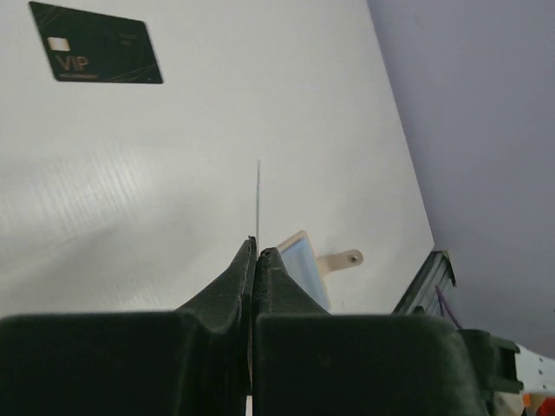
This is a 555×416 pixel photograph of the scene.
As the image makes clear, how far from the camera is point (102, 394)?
29 millimetres

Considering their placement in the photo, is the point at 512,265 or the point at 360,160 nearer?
the point at 360,160

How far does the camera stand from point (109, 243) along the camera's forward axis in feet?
0.780

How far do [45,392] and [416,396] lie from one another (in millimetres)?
32

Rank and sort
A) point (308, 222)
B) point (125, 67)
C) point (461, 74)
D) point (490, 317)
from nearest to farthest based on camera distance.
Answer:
1. point (125, 67)
2. point (308, 222)
3. point (461, 74)
4. point (490, 317)

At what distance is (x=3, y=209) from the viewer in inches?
7.71

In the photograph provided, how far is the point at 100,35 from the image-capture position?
25.4cm

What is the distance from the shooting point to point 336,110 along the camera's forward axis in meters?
0.508

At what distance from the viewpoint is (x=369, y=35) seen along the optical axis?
650 mm

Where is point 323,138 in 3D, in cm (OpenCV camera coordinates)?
(5.9, -10.2, 46.7)

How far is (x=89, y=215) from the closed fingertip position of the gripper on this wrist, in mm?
149

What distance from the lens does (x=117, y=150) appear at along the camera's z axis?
0.252 metres

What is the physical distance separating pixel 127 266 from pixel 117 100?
0.126 meters

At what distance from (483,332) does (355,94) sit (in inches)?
16.13

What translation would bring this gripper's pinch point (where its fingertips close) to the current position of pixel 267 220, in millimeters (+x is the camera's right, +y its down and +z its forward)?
(-7, -10, 211)

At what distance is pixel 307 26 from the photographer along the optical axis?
0.482 metres

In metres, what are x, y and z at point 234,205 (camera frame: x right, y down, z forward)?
(-0.044, -0.006, 0.330)

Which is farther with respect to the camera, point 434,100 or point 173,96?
point 434,100

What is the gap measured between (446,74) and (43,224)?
2.264 ft

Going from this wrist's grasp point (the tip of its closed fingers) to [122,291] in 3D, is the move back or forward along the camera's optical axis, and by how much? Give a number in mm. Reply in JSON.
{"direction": "forward", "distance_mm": 90}

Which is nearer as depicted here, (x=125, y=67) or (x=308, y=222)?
(x=125, y=67)

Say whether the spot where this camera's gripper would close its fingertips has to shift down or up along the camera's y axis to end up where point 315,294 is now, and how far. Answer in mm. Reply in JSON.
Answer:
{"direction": "down", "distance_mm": 76}

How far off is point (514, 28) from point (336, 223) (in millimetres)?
464

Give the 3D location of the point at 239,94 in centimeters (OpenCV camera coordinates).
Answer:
(-4.2, -12.5, 35.8)

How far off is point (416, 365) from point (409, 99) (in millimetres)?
752

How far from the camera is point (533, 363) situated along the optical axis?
455 mm

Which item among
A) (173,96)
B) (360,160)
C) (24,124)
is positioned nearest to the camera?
(24,124)
